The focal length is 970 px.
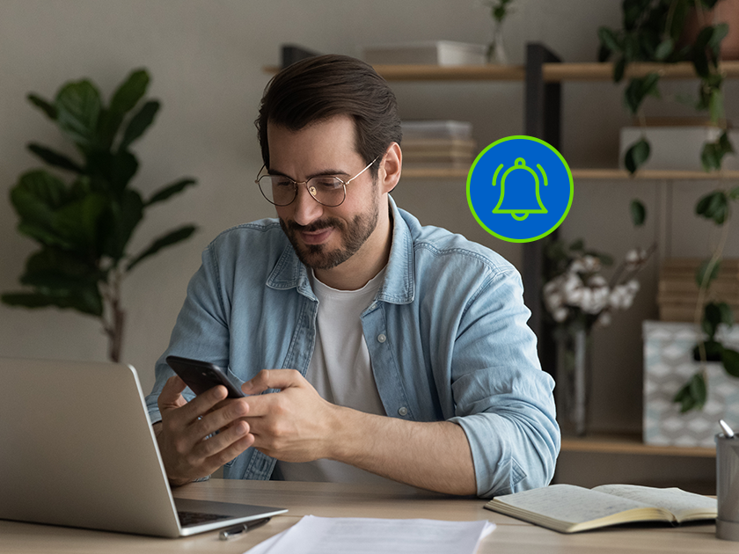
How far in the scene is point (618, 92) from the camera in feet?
9.89

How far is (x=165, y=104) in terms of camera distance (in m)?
3.30

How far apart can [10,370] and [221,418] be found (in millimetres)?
272

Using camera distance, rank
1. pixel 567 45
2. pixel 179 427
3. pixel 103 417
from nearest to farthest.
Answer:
pixel 103 417, pixel 179 427, pixel 567 45

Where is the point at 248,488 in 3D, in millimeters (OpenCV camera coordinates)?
(-173, 303, 1388)

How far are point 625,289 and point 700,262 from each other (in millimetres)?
213

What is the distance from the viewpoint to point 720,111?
2.61 meters

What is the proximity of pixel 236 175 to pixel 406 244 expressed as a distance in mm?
1655

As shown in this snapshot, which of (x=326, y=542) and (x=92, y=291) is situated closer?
(x=326, y=542)

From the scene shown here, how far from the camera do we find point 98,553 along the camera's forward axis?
103 cm

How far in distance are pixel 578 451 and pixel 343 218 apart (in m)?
1.76

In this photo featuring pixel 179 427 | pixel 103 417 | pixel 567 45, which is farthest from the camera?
pixel 567 45

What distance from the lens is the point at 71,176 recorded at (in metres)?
3.33

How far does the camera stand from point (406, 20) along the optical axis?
124 inches

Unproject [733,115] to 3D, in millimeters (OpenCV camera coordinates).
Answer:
(1069, -475, 2930)

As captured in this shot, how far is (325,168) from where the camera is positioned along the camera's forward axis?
158cm

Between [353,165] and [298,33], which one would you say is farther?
[298,33]

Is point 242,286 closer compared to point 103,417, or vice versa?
point 103,417

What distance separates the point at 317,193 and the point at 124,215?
5.21ft

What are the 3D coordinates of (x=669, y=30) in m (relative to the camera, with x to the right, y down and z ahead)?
(0.79, -0.65, 2.62)

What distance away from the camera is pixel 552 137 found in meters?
2.96

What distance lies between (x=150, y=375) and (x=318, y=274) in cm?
170

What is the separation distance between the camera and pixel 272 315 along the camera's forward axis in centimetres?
171
